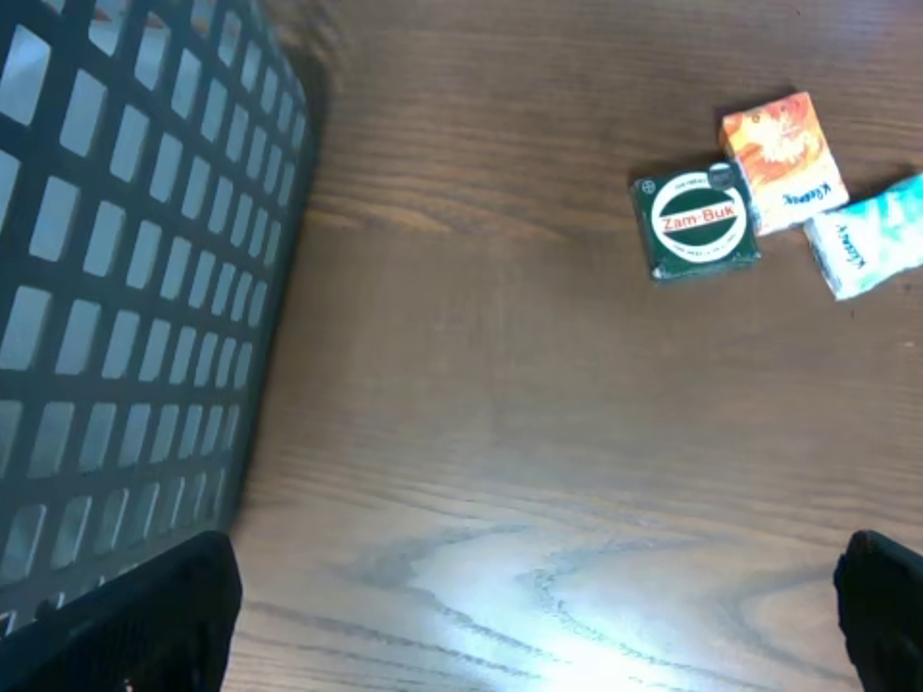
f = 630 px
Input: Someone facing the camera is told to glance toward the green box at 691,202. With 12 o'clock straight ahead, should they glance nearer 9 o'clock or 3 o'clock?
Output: 9 o'clock
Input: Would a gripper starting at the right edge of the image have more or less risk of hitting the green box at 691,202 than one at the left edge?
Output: more
